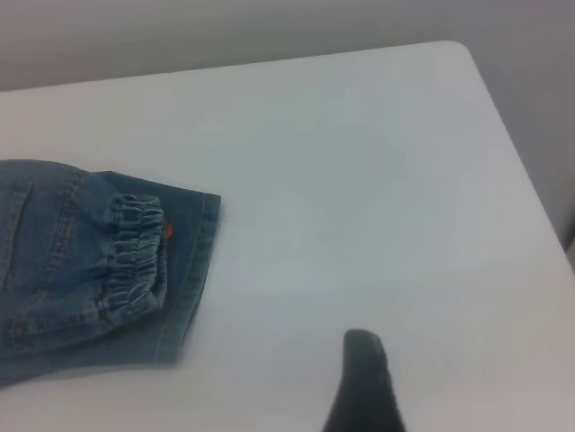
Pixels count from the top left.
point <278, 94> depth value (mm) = 665
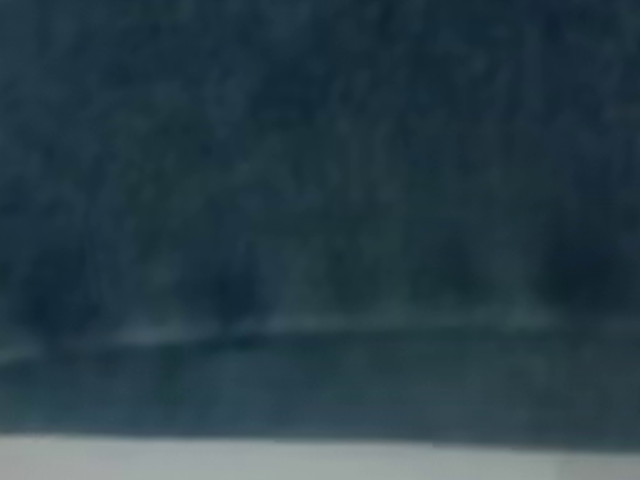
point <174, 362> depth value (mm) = 157
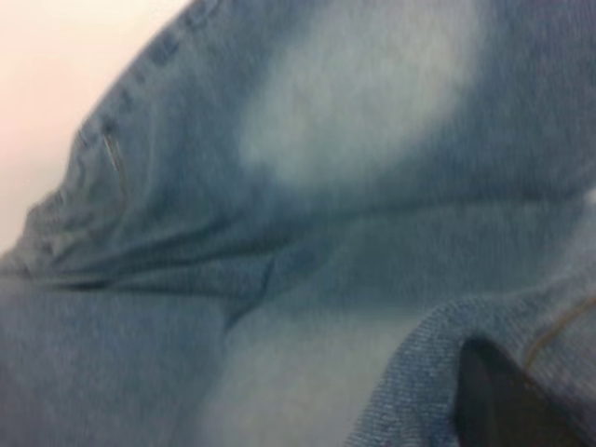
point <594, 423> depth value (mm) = 102
